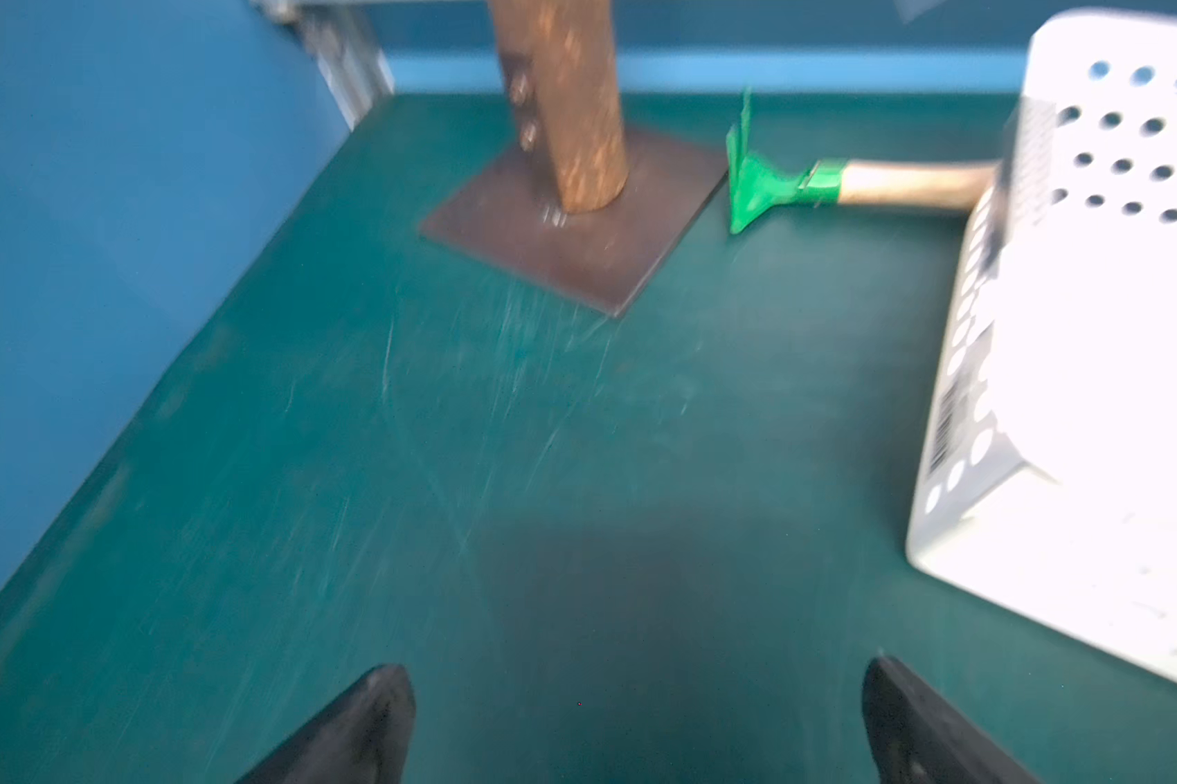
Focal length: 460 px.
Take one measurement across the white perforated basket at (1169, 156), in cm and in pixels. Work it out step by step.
Physical span: about 21.1 cm
Edge pixels: (1110, 13), (1110, 651)
Span in pixels = 651 - 13 = 638 px
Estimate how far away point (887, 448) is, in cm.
18.4
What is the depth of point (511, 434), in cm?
20.4
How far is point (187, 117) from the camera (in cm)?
28.3
